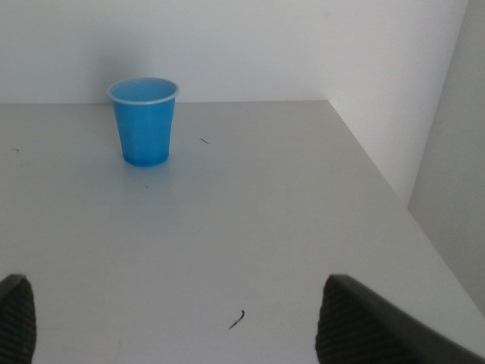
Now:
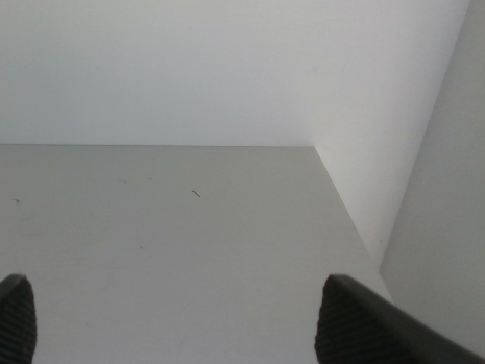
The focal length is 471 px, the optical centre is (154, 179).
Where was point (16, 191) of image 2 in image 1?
[14, 141]
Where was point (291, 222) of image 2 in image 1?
[304, 162]
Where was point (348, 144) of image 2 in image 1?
[361, 97]
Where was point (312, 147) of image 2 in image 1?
[326, 101]
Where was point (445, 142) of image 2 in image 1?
[464, 87]
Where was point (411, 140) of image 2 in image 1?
[427, 91]
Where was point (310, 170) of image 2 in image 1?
[322, 119]
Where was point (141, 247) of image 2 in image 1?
[144, 186]
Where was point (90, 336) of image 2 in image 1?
[89, 262]
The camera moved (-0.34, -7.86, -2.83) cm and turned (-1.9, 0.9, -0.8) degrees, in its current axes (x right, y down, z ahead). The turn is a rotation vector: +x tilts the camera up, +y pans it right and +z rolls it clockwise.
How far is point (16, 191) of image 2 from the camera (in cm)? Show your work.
Same point in image 1: (14, 141)
Lens distortion: small
Without the rotation = (14, 141) rotated by (1.9, -0.9, 0.8) degrees = (6, 123)
Disparity in y = 123 - 191 = -68 px
Pixels from centre = 123 - 179 = -56 px
Depth = (focal length * move down - pixels from centre * move ahead) / disparity = (471 * (-7.86) - (-56) * (-2.83)) / (-68) = (-3702.06 - 158.48) / (-68) = -3860.54 / (-68) = 56.8 cm
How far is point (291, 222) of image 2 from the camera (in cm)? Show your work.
Same point in image 1: (304, 162)
Lens distortion: small
Without the rotation = (304, 162) rotated by (1.9, -0.9, 0.8) degrees = (296, 148)
Disparity in y = 148 - 222 = -74 px
Pixels from centre = 148 - 179 = -31 px
Depth = (focal length * move down - pixels from centre * move ahead) / disparity = (471 * (-7.86) - (-31) * (-2.83)) / (-74) = (-3702.06 - 87.73) / (-74) = -3789.79 / (-74) = 51.2 cm
